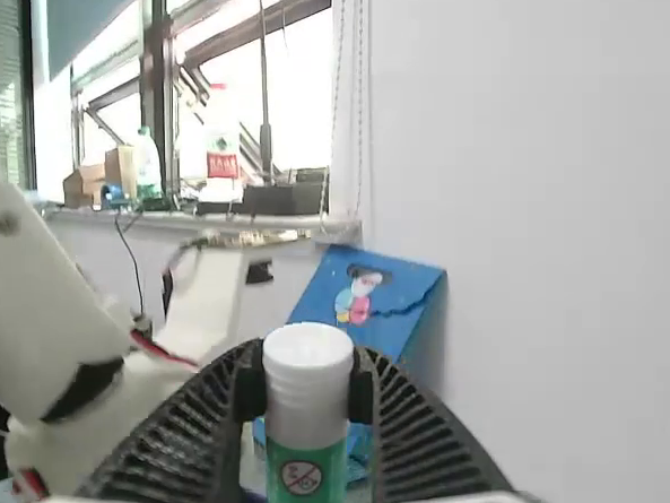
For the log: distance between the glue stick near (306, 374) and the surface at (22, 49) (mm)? 2635 mm
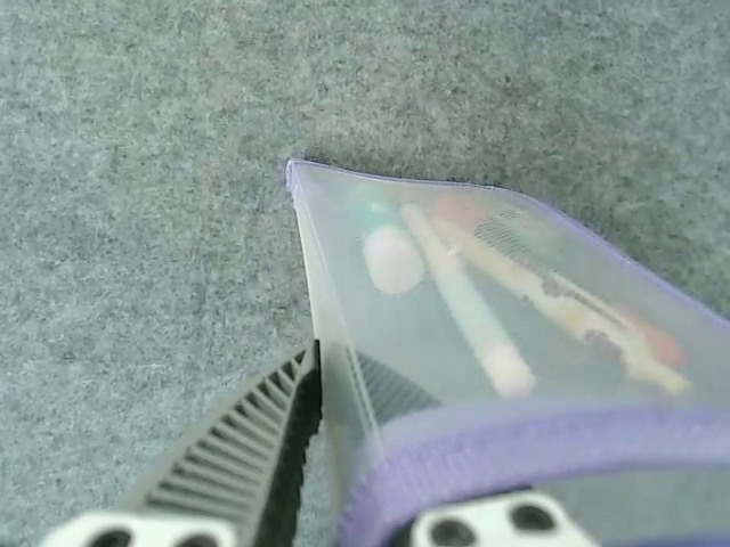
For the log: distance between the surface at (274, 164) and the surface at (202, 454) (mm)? 207 mm
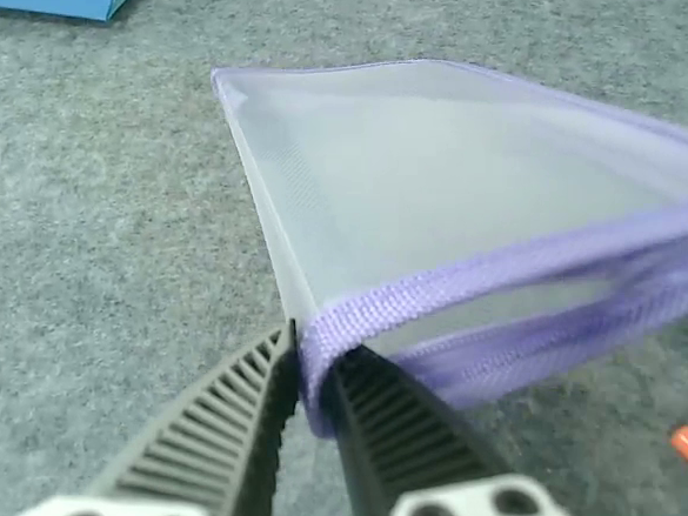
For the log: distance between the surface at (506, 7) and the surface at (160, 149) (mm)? 227 mm
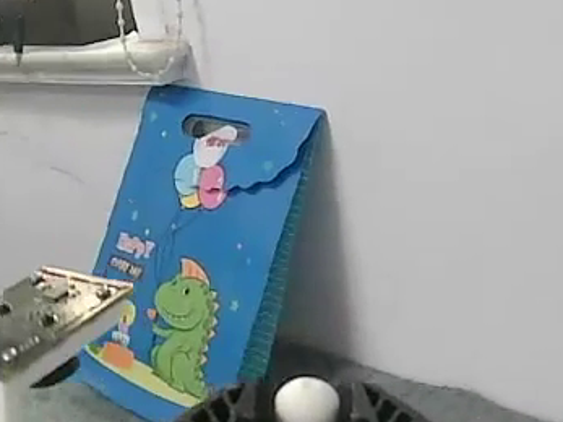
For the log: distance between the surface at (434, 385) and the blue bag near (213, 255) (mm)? 201 mm
